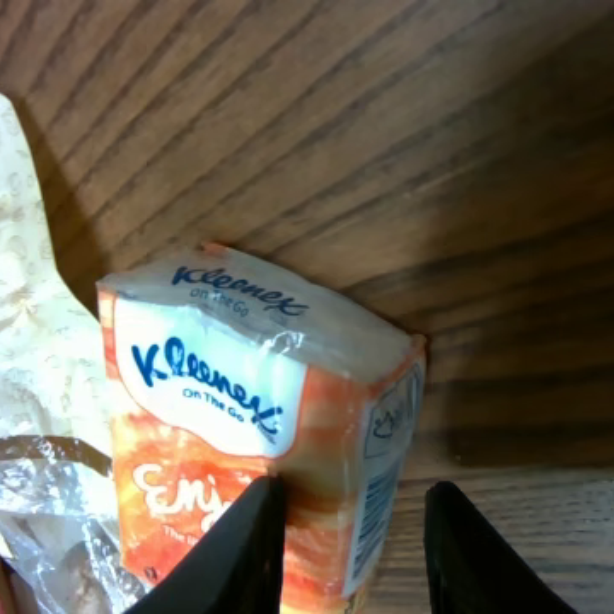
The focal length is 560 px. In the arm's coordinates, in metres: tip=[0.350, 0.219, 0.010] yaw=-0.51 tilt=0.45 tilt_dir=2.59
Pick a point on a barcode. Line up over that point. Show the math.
Barcode: at (382, 486)
Going straight down, the gripper lands at: (359, 508)
Gap right in the picture ≈ 0.003 m
Gap up in the picture ≈ 0.005 m
Picture right, in the arm's axes = (cos(yaw), sin(yaw)) = (cos(-0.51), sin(-0.51)) = (0.873, -0.488)
Picture up, in the arm's axes = (-sin(yaw), cos(yaw)) = (0.488, 0.873)
Move = gap right * picture right + gap up * picture up = 0.003 * (0.873, -0.488) + 0.005 * (0.488, 0.873) = (0.005, 0.003) m
New position = tip + move = (0.350, 0.219) + (0.005, 0.003) = (0.355, 0.222) m
Distance to move = sqrt(0.005^2 + 0.003^2) = 0.006 m
Lined up before the move (within 0.02 m)? 0.006 < 0.02, so yes
